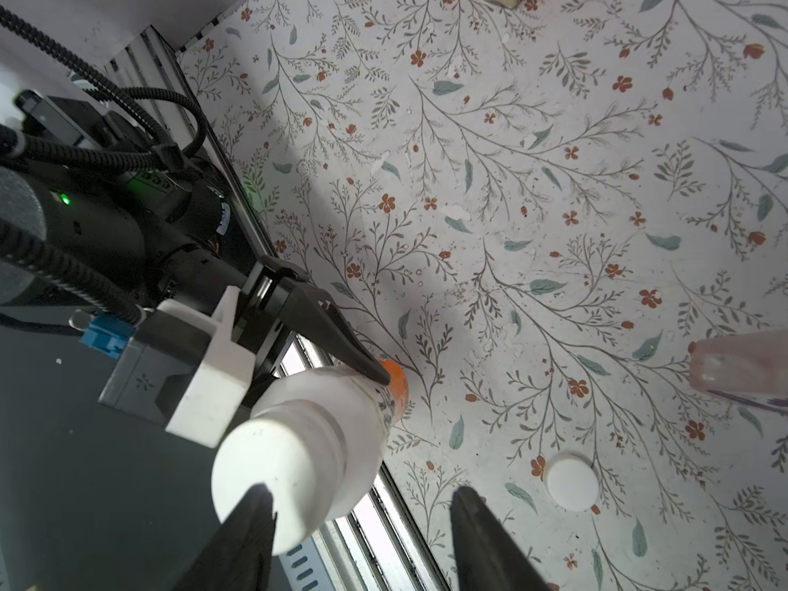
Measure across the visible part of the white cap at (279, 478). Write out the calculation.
Physical size ~ 3.9 cm
Edges: (235, 428), (320, 525)
Size in the image = sqrt((320 - 235)**2 + (525 - 428)**2) = 129 px
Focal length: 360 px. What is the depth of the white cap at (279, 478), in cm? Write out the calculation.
Distance from the camera = focal length * physical size / size in the image = 360 * 3.9 / 129 = 10.9 cm
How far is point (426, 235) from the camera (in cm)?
36.9
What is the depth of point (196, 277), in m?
0.218
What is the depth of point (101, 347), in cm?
13.5
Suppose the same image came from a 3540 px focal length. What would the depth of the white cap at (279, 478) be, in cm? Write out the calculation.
Distance from the camera = focal length * physical size / size in the image = 3540 * 3.9 / 129 = 107.0 cm
